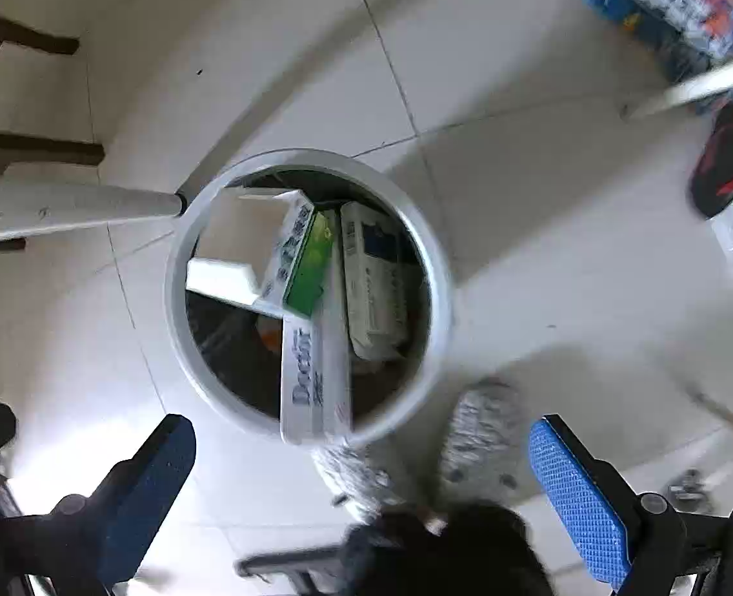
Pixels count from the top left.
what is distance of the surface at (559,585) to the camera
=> 58.6 cm
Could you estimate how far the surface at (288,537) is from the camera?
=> 68.2 cm
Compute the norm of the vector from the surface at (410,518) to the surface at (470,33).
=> 71.3 cm
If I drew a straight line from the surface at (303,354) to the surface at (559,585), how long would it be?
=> 76.3 cm
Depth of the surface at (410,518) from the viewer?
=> 50.4 cm
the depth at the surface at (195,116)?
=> 58.3 cm
